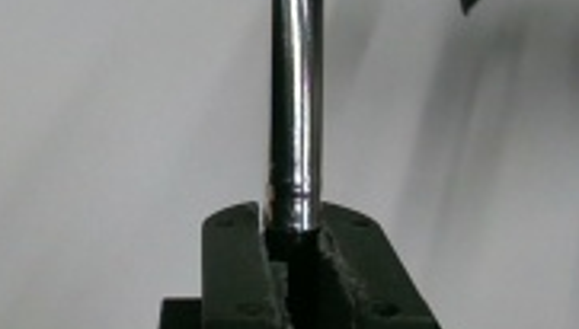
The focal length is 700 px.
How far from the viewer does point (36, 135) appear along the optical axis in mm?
278

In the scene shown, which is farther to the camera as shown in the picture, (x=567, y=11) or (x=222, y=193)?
(x=567, y=11)

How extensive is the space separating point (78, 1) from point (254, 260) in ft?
0.89

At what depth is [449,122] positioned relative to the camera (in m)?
0.34

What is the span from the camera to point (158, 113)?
29.9 centimetres

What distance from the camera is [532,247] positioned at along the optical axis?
302mm

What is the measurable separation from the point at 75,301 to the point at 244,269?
171 millimetres

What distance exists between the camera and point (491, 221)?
30.5 cm

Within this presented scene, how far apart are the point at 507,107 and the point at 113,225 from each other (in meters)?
0.20

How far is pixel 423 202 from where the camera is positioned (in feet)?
0.99

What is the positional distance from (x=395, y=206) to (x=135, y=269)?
0.11 meters

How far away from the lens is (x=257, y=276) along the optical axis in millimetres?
87

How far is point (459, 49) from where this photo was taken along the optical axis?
1.202 ft

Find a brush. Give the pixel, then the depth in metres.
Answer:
(299, 43), 0.099 metres

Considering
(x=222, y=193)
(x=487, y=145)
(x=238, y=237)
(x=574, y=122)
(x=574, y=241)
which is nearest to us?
(x=238, y=237)

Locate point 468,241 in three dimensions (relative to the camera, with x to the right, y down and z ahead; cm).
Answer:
(7.4, 3.3, 29.6)

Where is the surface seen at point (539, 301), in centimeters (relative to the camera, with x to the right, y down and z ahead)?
(10.0, 5.6, 28.6)

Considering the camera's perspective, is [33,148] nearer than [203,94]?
Yes
